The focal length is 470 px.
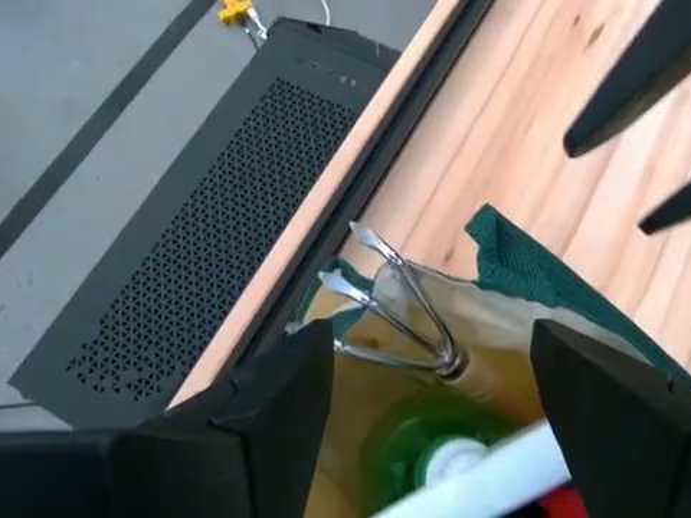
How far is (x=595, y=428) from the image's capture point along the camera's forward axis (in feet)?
0.246

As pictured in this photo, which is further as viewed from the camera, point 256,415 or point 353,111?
point 353,111

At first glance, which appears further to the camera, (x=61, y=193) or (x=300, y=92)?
(x=61, y=193)

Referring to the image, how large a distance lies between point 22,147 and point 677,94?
1598 millimetres

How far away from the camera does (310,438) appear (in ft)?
0.288

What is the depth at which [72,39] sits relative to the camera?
5.003ft

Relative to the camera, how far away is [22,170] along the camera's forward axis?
4.543 ft

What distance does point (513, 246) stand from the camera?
0.501ft

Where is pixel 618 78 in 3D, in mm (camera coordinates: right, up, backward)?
(57, 38, -92)

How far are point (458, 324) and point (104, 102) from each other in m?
1.544

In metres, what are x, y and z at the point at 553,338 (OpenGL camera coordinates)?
(0.042, -0.016, -0.089)

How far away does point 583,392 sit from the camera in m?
0.078

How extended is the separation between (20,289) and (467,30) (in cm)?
132.2

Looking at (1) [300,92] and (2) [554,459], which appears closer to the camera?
(2) [554,459]

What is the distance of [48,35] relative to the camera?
1.539 metres

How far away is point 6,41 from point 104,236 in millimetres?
783

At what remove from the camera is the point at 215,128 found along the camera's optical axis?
547mm

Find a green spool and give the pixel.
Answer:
[434, 446]
